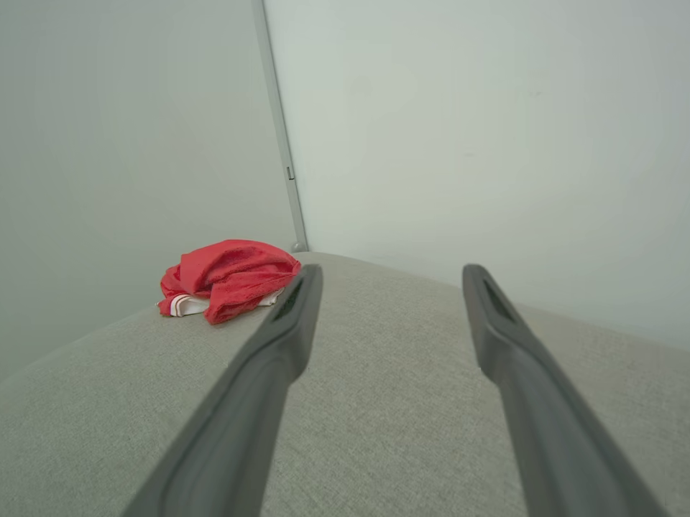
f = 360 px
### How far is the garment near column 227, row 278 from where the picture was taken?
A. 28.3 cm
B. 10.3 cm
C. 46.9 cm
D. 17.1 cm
C

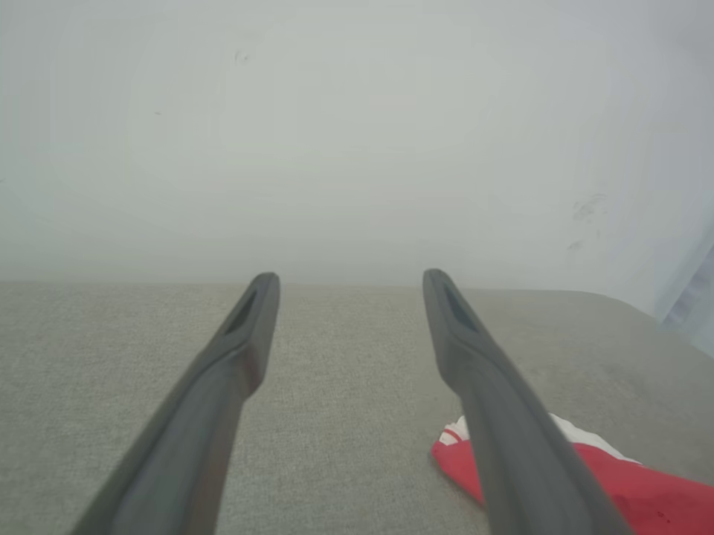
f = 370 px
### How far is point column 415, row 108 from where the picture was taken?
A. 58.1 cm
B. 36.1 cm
A

